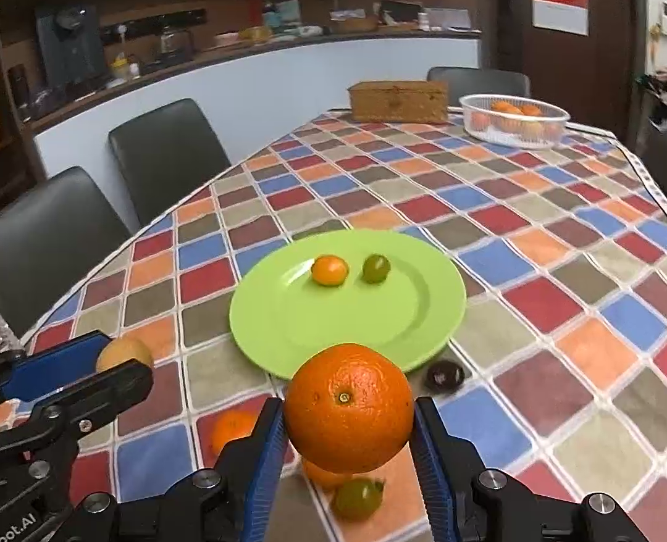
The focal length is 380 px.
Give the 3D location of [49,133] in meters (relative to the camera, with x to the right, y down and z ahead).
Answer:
(-0.743, -0.378, 0.746)

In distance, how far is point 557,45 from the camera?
1.64 m

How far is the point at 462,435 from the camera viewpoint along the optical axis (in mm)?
232

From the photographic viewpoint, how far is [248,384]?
0.965ft

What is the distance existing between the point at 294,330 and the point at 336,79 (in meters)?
1.89

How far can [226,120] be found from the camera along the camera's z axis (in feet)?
4.49

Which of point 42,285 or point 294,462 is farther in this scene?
point 42,285

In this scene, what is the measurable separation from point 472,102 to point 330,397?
902mm

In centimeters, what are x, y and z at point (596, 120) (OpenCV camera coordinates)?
(155.6, -95.0, 176.7)

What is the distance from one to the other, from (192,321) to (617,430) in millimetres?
395

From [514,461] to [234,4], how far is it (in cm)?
238.5

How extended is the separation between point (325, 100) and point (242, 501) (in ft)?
7.07

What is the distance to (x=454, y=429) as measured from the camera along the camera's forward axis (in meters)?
0.24

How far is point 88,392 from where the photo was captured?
0.11 metres

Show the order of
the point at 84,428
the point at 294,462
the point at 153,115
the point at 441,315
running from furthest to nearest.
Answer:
1. the point at 153,115
2. the point at 441,315
3. the point at 294,462
4. the point at 84,428

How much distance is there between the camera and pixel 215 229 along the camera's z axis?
532mm

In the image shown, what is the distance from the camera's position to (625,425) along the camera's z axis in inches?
8.13

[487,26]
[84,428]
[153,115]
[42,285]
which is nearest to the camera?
[84,428]

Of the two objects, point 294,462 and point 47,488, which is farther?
point 294,462

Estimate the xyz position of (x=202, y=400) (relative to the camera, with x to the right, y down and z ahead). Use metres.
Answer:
(-0.108, 0.103, 0.285)

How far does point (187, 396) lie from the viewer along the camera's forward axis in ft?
0.95

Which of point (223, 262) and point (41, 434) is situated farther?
point (223, 262)

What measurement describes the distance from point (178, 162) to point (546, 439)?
45.20 inches
